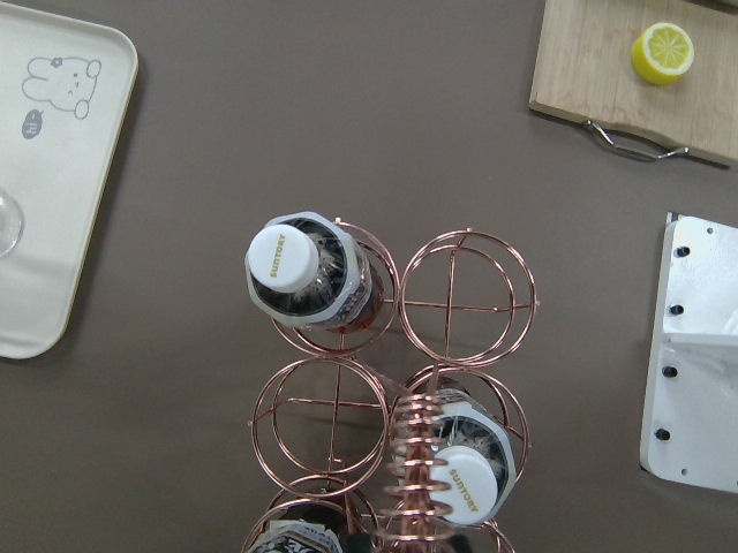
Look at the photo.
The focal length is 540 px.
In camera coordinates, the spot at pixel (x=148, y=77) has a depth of 19.8 inches.
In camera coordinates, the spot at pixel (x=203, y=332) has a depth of 18.7 inches.
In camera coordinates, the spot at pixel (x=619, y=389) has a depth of 20.4 inches.
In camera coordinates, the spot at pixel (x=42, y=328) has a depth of 18.0 inches.
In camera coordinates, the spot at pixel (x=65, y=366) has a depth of 18.0 inches.
